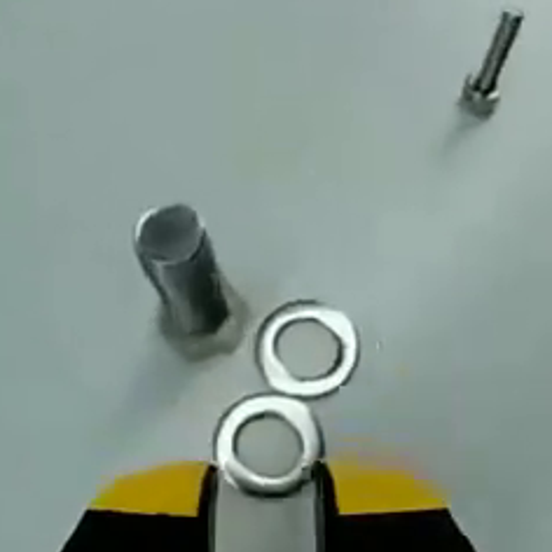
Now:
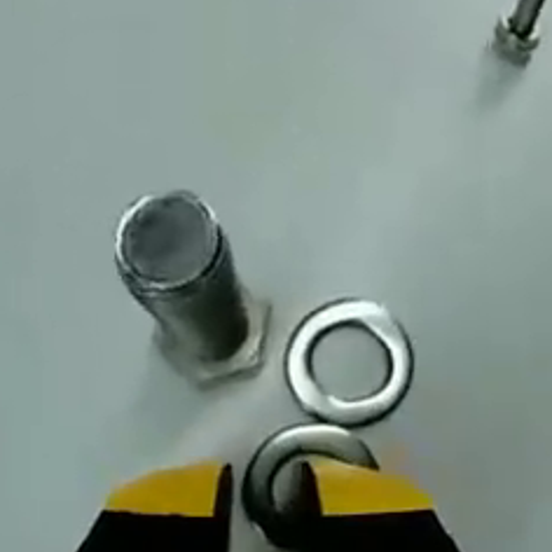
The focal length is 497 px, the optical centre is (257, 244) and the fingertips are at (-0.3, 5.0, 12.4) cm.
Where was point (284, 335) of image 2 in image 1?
[256, 323]
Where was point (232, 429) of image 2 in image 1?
[210, 394]
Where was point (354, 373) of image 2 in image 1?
[311, 357]
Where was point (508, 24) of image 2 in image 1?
[474, 82]
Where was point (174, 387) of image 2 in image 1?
[168, 359]
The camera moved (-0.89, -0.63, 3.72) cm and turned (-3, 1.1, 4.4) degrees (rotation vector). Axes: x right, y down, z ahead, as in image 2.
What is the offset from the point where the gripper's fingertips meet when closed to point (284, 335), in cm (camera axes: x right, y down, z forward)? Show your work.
Match in image 1: (256, 323)
Lens distortion: small
With the camera's turn undone = (256, 323) rotated by (3, -1.1, -4.4) degrees = (252, 297)
Shift in y = 297 − 335 = -38 px
Pixels from centre = 297 − 244 = 53 px
Depth = (focal length × move down − pixels from centre × move ahead) ÷ shift = (497 × (-0.63) − 53 × 3.72) ÷ (-38) = (-313.11 − 197.16) ÷ (-38) = -510.27 ÷ (-38) = 13.4 cm
Right of the camera = (x − centre x) × depth ÷ focal length = (284 − 257) × 13.4 ÷ 497 = 0.7 cm
Down from the camera = (y − centre y) × depth ÷ focal length = (335 − 244) × 13.4 ÷ 497 = 2.5 cm
From the fingertips = (right, down, depth) − fingertips = (0.7, 2.5, 13.4) − (-0.3, 5.0, 12.4) = (1.0, -2.5, 1.0) cm
Between the fingers? no
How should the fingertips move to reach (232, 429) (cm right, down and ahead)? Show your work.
Match in image 1: (210, 394)
Lens distortion: small
With the camera's turn undone = (210, 394) rotated by (3, -1.1, -4.4) degrees = (212, 370)
Shift in y = 370 − 429 = -59 px
Pixels from centre = 370 − 244 = 126 px
Depth = (focal length × move down − pixels from centre × move ahead) ÷ shift = (497 × (-0.63) − 126 × 3.72) ÷ (-59) = (-313.11 − 468.72) ÷ (-59) = -781.83 ÷ (-59) = 13.3 cm
Right of the camera ≈ -0.7 cm
Down from the camera ≈ 5.2 cm
From the fingertips = (right, down, depth) − fingertips = (-0.7, 5.2, 13.3) − (-0.3, 5.0, 12.4) = (-0.4, 0.2, 0.9) cm
Between the fingers? maybe
